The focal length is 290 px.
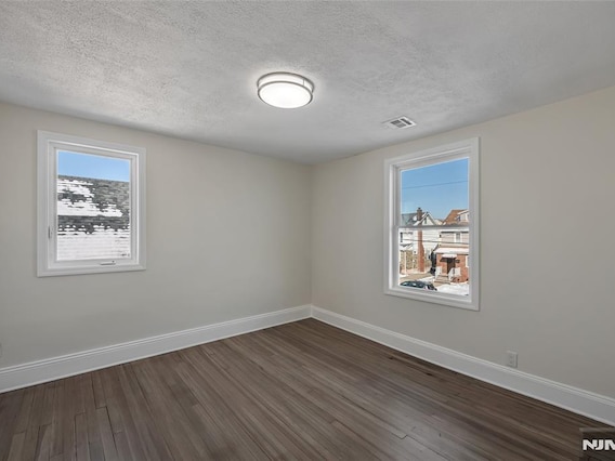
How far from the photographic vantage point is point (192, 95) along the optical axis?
2365mm

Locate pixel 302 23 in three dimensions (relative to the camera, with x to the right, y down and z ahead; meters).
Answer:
(-0.03, -1.12, 1.55)

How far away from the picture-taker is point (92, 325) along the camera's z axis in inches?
115

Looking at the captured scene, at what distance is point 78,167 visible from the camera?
292 cm

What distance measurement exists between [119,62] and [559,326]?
153 inches

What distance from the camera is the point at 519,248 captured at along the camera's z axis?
268cm

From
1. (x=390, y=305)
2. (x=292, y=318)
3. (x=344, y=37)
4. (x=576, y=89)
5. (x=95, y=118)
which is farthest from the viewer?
(x=292, y=318)

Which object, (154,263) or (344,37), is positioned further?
(154,263)

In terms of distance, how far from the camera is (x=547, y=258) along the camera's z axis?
2.52 meters

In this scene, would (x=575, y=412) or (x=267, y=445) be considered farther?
(x=575, y=412)

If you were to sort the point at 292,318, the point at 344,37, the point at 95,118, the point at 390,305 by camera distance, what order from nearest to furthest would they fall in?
the point at 344,37, the point at 95,118, the point at 390,305, the point at 292,318

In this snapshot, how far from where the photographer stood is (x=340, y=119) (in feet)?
9.42

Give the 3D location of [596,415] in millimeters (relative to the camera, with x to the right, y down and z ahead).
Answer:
(2193, 1405, 2238)

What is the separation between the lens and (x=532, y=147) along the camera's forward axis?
8.54 ft

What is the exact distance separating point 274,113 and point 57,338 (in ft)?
9.84

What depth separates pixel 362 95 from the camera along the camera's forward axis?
7.78 feet

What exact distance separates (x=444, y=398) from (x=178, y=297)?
9.82 feet

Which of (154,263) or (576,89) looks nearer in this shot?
(576,89)

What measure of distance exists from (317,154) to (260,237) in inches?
58.0

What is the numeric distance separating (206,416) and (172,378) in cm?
77

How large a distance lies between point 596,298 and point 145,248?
420 centimetres

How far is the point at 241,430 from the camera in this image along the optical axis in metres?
2.08

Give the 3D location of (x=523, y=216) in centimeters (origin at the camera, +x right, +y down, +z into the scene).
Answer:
(196, -12, 265)
